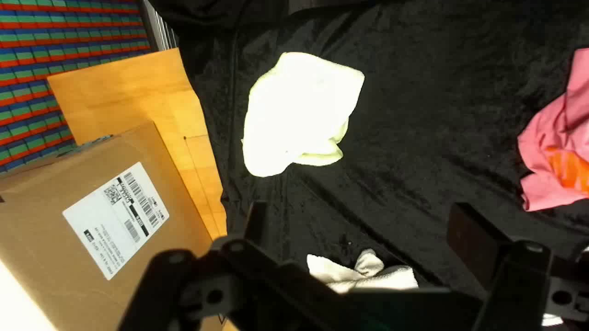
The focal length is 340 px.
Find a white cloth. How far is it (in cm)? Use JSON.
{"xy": [305, 93], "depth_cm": 47.3}
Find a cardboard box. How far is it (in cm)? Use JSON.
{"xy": [83, 300], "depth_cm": 38.0}
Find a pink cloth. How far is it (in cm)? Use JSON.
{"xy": [553, 140], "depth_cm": 46.3}
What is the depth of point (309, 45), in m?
0.488
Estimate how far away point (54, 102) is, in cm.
61.5
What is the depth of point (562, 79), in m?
0.450
